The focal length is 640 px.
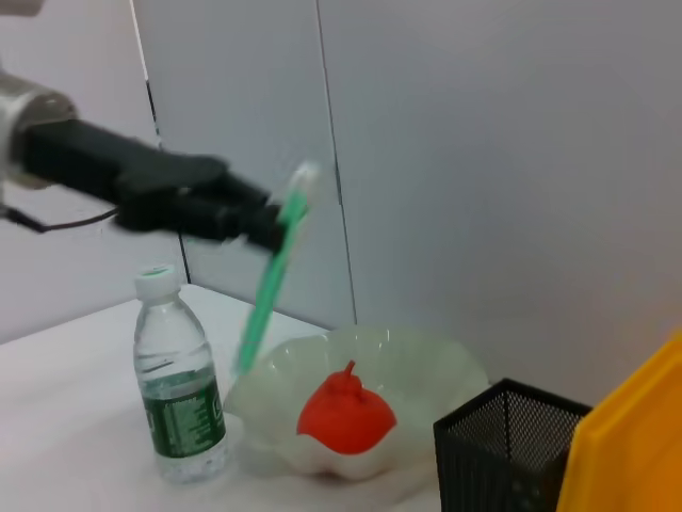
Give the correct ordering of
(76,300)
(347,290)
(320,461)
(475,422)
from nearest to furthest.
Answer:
(475,422) → (320,461) → (347,290) → (76,300)

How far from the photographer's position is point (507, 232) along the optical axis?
0.559 metres

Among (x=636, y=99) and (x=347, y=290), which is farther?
(x=347, y=290)

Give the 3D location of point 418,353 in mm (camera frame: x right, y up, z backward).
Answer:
(67, -92, -617)

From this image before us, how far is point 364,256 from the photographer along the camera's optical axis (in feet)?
2.341

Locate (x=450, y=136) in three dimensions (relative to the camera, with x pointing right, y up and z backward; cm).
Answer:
(9.1, 10.8, -57.5)

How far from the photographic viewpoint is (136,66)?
945 millimetres

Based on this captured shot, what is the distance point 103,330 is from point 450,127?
0.576 meters

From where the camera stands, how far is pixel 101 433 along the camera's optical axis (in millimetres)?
629

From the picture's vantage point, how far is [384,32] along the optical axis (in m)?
0.597

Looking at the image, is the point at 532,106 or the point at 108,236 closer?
the point at 532,106

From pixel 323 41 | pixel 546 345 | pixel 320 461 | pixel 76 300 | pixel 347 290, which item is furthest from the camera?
pixel 76 300

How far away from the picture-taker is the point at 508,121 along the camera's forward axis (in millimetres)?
527

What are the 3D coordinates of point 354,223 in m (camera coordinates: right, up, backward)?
(0.007, 0.038, -0.711)

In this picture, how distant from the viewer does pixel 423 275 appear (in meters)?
0.652

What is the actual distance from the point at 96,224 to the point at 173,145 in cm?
16.1

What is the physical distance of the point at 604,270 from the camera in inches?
19.77

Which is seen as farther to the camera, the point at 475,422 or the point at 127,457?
the point at 127,457

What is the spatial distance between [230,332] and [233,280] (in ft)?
0.450

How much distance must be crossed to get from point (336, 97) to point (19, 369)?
20.02 inches

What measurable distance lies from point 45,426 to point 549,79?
1.877 feet

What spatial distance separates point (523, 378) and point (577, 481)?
262mm

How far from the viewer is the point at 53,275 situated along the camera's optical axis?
36.43 inches
